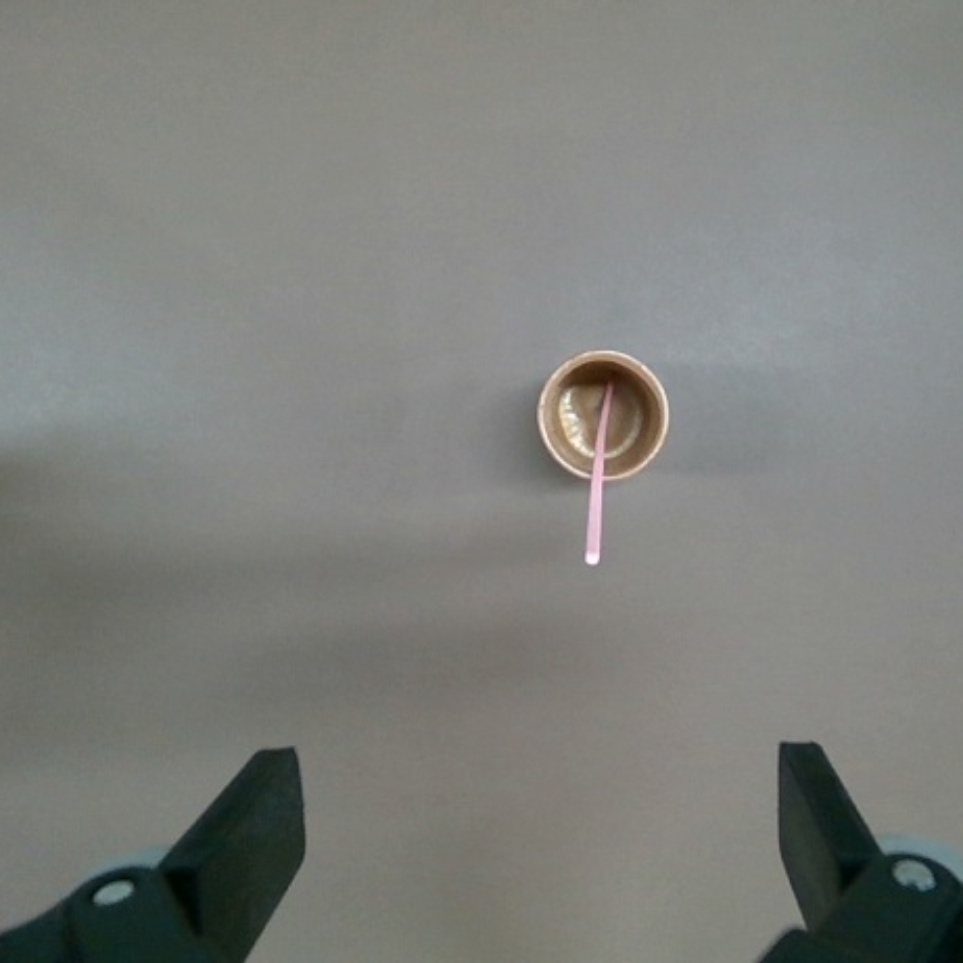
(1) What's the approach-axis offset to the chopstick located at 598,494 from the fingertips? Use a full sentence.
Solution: Ignoring sideways offset, the chopstick located at 598,494 is ahead of the fingertips along the approach axis by 0.310 meters.
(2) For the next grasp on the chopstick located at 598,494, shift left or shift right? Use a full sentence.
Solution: To bring the tool in line with the chopstick located at 598,494, nudge it right.
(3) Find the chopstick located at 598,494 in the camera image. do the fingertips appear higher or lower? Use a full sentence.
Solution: The fingertips are lower in the camera image.
